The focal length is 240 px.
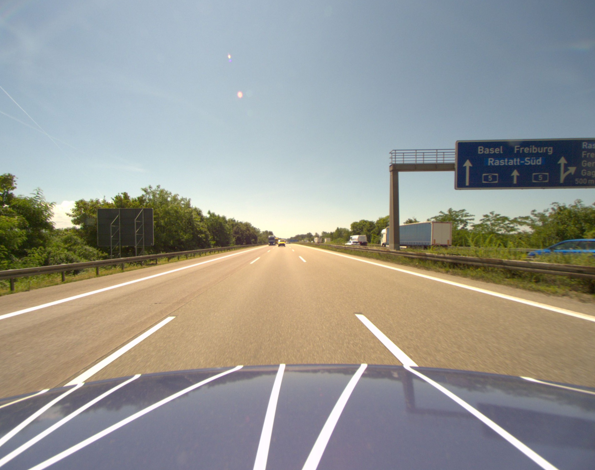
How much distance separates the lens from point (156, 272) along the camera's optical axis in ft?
43.4

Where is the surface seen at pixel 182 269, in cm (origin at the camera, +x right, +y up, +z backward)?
(-721, -216, -1435)

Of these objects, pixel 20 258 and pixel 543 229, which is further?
pixel 543 229

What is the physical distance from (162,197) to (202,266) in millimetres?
18027

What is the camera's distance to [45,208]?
14.1 metres

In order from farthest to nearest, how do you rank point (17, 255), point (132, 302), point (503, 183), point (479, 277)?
1. point (503, 183)
2. point (17, 255)
3. point (479, 277)
4. point (132, 302)

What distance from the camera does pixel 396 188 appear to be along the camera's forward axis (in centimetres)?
1828

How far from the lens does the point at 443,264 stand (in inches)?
434

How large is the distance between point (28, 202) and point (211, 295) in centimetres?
1550

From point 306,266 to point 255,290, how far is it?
6.95 metres

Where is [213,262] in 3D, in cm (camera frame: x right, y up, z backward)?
(-700, -227, -1932)

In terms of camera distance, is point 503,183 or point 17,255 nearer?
point 17,255

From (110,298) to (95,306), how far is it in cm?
106

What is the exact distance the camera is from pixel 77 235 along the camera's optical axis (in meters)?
19.7

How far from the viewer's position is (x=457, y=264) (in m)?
10.1

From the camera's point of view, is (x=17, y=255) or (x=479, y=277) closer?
(x=479, y=277)

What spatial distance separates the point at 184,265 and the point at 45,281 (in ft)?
23.4

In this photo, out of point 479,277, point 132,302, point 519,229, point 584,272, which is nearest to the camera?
point 132,302

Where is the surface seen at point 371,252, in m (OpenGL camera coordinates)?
(5.71, -1.42, -19.53)

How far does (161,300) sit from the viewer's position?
6717 mm

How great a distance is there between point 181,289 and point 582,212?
35.9 metres

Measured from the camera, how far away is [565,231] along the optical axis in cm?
2634

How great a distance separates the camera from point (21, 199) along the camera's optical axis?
13367 mm
